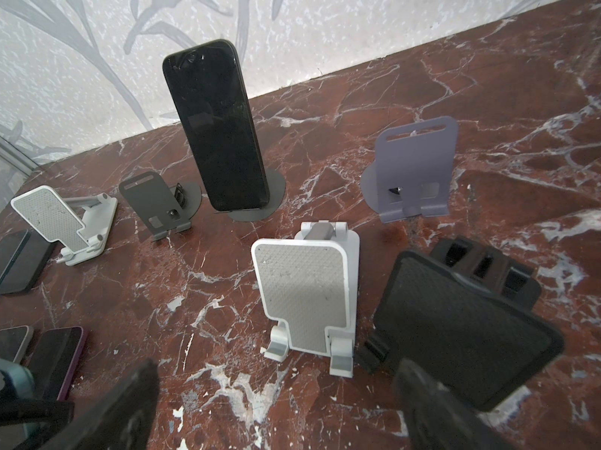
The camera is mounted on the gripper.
remaining TCP advance to the black phone @ 216,125 (meters)? 0.194 m
Robot, how far forward along the gripper's axis is the white stand @ 307,296 from your fingertips (meters)? 0.078 m
My fingers vs the black phone @ 216,125: how far apart, left to right (meters)? left 0.051 m
